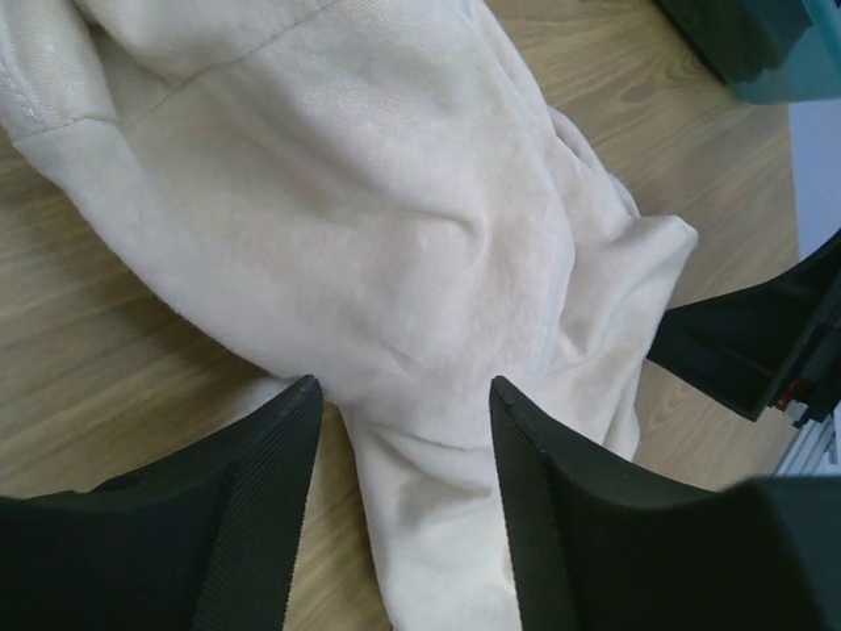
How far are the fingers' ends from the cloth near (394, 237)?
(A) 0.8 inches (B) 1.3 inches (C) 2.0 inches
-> C
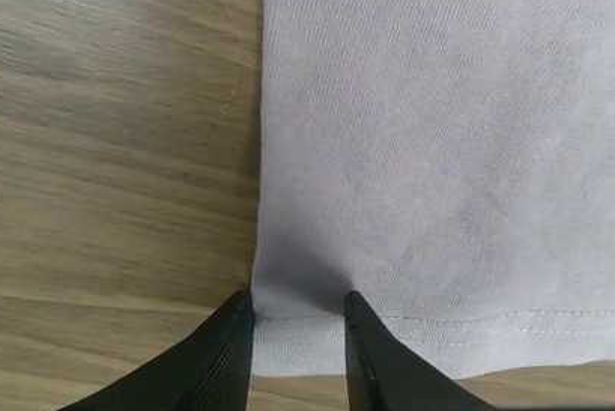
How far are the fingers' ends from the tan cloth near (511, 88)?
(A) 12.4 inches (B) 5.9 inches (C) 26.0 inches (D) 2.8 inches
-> D
